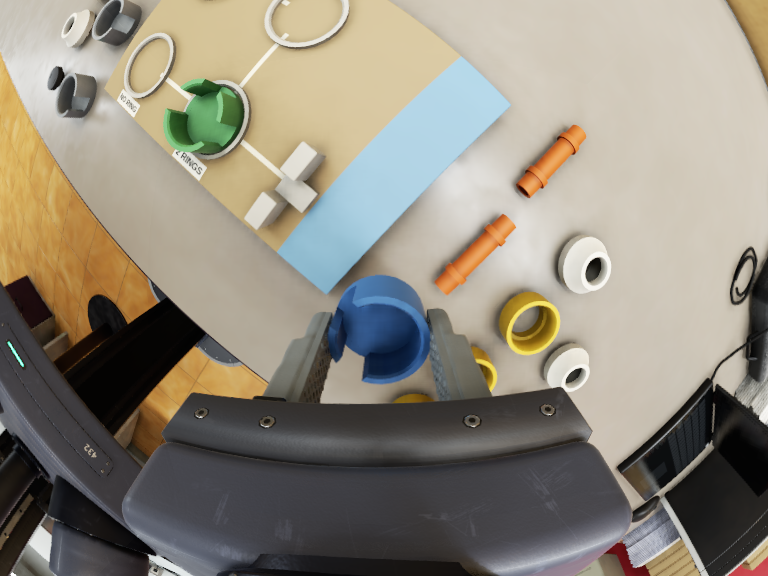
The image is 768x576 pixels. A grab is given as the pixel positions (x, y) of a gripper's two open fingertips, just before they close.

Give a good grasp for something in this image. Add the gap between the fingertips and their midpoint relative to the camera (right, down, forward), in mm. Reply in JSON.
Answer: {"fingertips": [[457, 235], [487, 267]], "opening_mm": 36, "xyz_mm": [68, -28, 223]}

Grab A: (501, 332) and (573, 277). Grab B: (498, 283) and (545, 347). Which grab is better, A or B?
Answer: B

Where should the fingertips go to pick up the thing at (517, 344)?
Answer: [[495, 344], [553, 289]]

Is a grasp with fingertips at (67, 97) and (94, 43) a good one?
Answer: No

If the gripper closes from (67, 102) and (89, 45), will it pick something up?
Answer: No

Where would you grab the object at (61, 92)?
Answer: [[73, 126], [90, 65]]

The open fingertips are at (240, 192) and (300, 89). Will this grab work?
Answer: No

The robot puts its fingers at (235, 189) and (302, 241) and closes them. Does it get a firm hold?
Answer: Yes

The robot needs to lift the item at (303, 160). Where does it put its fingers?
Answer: [[269, 169], [324, 214]]

